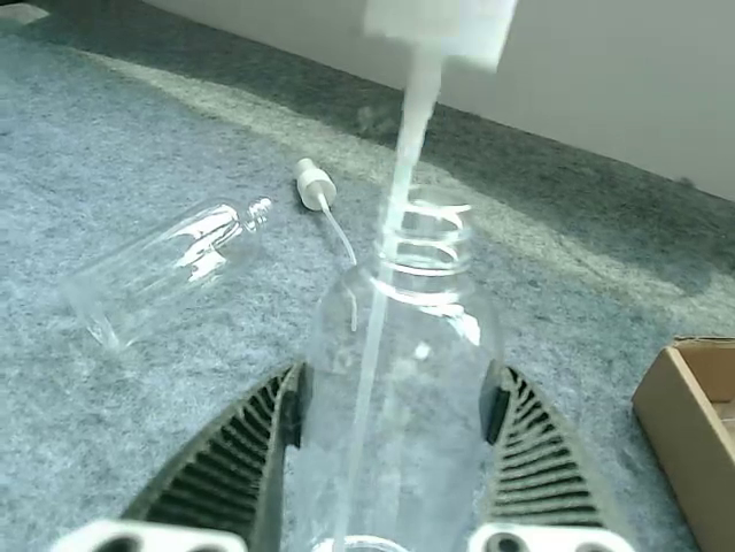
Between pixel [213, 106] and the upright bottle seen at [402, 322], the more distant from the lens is pixel [213, 106].
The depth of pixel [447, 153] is 409 mm.
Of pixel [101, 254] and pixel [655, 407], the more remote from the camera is pixel [101, 254].
